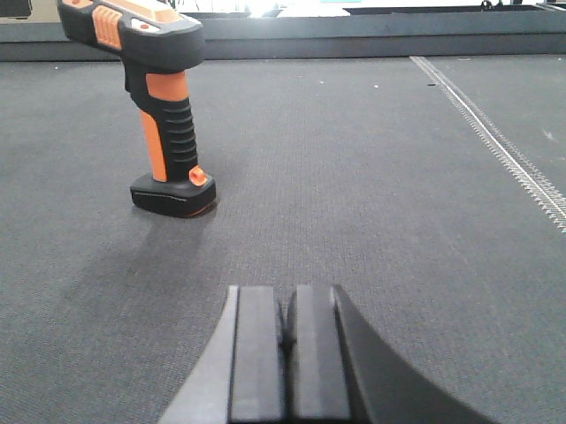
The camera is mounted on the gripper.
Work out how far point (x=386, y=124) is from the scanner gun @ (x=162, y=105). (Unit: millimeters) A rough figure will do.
Going straight from point (x=386, y=124) to the scanner gun @ (x=162, y=105) covers 326 mm.
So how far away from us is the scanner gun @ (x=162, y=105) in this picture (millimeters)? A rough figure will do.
The photo places the scanner gun @ (x=162, y=105) at a depth of 346 mm.
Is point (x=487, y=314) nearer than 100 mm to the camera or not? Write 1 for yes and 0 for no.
0
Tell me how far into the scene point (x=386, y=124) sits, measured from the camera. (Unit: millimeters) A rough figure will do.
In camera coordinates, point (x=386, y=124) has a depth of 575 mm.
